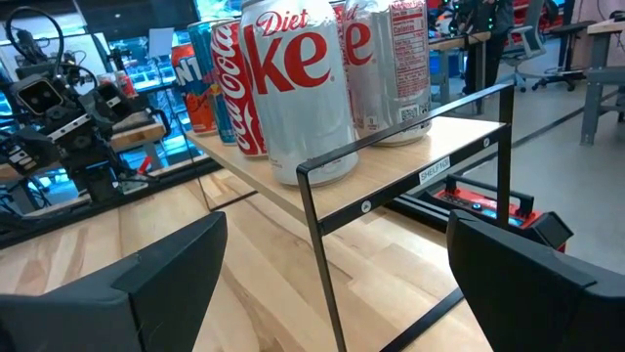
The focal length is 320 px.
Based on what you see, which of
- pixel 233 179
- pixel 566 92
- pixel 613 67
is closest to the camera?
pixel 233 179

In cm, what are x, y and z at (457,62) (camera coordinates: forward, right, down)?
(339.2, 158.5, -121.7)

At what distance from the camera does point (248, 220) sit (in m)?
0.504

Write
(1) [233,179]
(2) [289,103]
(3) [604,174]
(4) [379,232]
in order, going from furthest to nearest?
(3) [604,174] → (1) [233,179] → (4) [379,232] → (2) [289,103]

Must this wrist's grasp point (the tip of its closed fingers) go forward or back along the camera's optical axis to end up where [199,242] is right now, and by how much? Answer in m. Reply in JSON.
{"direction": "back", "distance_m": 0.025}

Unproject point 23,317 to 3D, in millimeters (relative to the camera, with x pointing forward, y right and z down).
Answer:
(38, -35, 17)

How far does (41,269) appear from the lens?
1.606 ft

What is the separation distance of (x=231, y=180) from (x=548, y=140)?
8.368ft

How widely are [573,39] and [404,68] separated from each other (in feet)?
14.326

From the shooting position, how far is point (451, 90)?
3.344 meters

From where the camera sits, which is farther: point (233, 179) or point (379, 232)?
point (233, 179)

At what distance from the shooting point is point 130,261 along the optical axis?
0.228 ft

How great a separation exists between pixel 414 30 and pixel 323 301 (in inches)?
10.33

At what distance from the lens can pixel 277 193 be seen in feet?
0.747

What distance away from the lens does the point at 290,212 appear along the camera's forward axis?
8.35 inches

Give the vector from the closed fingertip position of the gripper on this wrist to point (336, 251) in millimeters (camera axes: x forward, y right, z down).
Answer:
(280, 22, 75)

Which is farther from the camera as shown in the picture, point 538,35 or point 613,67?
point 538,35

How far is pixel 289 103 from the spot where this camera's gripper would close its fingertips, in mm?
123

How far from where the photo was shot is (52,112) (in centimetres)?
48.2

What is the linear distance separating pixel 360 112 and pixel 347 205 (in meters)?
0.109

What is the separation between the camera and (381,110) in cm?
25.0

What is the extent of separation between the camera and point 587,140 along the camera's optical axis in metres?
2.207

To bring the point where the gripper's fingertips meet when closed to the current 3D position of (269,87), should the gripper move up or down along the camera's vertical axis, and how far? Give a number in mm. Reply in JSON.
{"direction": "up", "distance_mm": 76}

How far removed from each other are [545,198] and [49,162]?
206.0 cm

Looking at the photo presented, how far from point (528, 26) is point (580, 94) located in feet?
2.943

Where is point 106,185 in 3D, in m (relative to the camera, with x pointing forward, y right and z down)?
(0.664, -0.429, 0.021)
